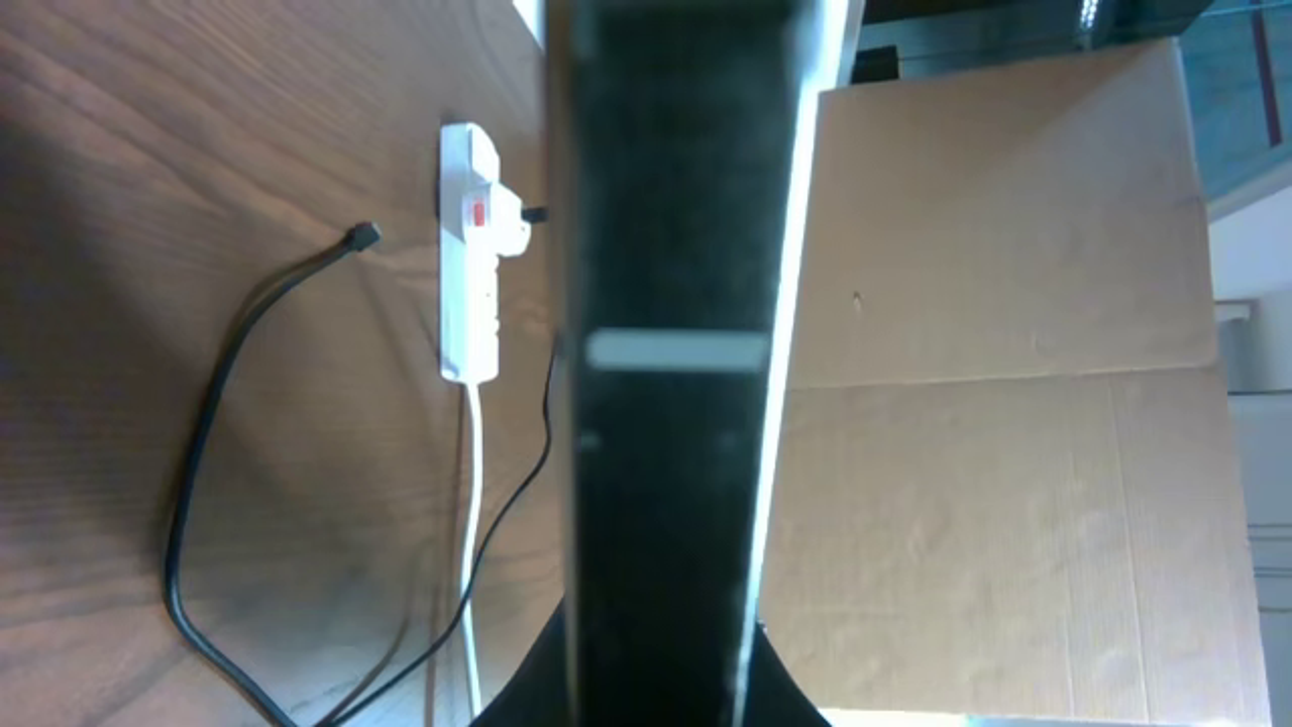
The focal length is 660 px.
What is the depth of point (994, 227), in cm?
82.3
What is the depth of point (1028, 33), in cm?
90.5
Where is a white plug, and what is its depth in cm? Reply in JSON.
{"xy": [481, 225], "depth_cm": 49.4}
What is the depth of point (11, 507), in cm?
21.8
